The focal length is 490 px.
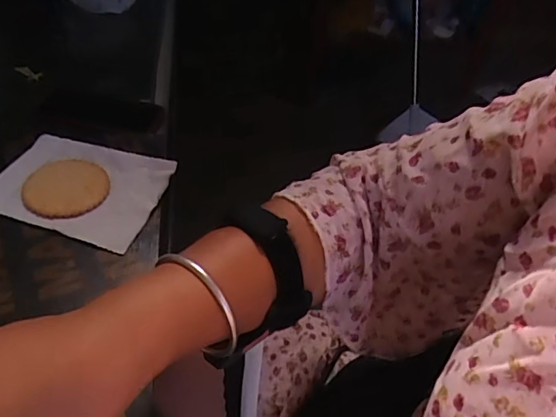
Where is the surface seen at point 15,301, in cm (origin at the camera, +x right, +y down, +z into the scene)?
(-19.9, 7.1, 35.5)

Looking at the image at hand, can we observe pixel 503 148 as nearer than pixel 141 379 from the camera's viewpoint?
No

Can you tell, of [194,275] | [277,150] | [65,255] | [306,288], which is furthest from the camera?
[277,150]

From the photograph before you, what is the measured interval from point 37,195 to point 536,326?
39.8cm

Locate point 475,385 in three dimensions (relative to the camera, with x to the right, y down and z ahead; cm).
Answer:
(8.8, 7.9, 22.8)

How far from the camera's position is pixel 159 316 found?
0.241 metres

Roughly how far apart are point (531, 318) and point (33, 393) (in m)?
0.216

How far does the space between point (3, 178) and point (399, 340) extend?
379 millimetres

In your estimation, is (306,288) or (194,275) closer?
(194,275)

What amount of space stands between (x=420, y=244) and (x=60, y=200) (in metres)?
0.307

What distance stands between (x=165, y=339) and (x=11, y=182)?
0.981 feet

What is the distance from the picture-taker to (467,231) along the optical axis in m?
0.287

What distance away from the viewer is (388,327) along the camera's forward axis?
0.381m

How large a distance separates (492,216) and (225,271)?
148 mm

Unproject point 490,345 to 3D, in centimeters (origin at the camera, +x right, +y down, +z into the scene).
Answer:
(9.5, 6.2, 23.1)

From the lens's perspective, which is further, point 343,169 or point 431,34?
point 431,34

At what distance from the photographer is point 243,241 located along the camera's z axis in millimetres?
293

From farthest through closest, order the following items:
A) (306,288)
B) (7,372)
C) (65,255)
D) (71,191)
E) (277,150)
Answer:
(277,150) → (71,191) → (65,255) → (306,288) → (7,372)

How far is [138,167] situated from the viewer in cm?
48.2

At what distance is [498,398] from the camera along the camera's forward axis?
21.8 centimetres

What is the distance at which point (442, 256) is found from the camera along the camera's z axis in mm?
318

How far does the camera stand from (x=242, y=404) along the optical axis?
18.66 inches

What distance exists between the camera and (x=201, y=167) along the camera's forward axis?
1893 millimetres
